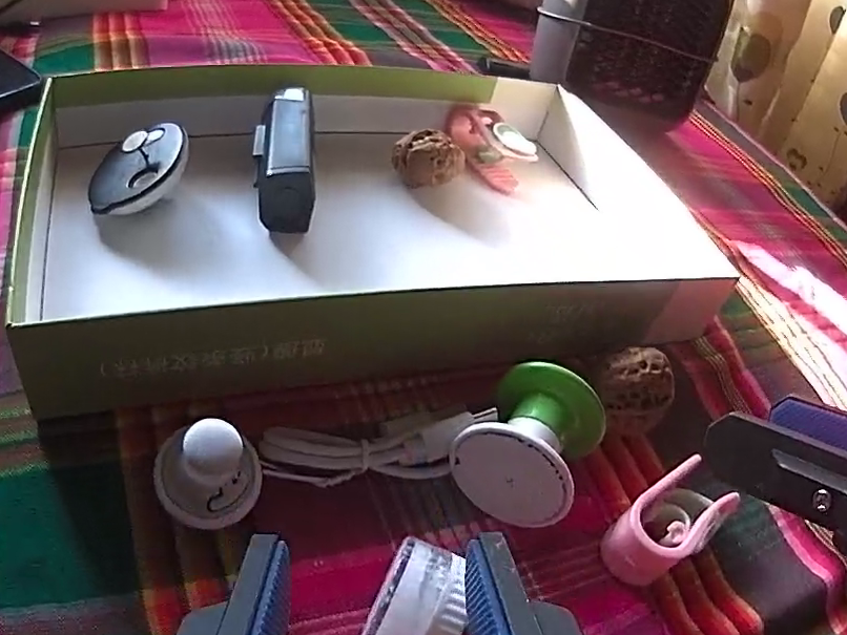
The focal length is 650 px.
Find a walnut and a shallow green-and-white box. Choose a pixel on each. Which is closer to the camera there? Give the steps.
Walnut: at (427, 159), depth ≈ 24.2 cm
Shallow green-and-white box: at (377, 347), depth ≈ 17.7 cm
Depths: 17.7 < 24.2
Answer: shallow green-and-white box
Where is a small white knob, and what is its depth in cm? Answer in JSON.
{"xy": [209, 479], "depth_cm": 14.1}
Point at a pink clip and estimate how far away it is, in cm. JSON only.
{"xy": [488, 148], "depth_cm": 27.8}
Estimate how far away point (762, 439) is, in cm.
14.1
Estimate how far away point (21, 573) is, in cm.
13.3
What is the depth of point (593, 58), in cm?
32.0
